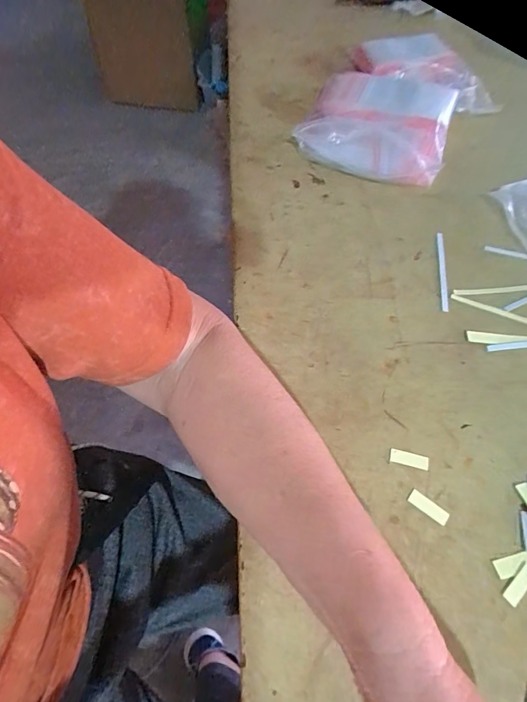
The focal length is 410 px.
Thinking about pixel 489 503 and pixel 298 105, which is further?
pixel 298 105

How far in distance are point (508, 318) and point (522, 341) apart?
0.080 ft

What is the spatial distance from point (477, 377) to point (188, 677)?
0.789 metres

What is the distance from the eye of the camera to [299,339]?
1.161ft

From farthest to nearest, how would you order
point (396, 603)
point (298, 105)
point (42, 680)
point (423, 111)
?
point (298, 105) → point (423, 111) → point (42, 680) → point (396, 603)

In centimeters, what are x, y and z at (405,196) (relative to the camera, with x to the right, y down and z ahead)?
(15.2, -16.5, 44.2)

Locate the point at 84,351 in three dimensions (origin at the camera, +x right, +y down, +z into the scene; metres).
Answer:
(-0.104, 0.000, 0.241)

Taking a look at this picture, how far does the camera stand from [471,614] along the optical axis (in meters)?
0.258

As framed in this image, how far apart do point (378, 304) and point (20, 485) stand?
0.302 metres

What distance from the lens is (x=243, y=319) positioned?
365mm

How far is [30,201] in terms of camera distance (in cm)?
20.0

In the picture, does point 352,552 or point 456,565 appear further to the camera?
point 456,565

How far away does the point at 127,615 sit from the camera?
385 millimetres

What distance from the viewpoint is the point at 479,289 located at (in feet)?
1.245

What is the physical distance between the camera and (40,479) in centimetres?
24.8

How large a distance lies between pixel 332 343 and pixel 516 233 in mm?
228

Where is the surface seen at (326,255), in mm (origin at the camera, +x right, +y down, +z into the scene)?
(60, -92, 397)

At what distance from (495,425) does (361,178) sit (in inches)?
11.26

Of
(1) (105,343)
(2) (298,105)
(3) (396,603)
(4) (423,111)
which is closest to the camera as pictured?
(3) (396,603)

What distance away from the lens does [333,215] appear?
42.4 cm

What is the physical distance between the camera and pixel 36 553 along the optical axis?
248 mm

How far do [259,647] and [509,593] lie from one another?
6.36 inches

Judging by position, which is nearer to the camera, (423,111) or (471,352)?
(471,352)
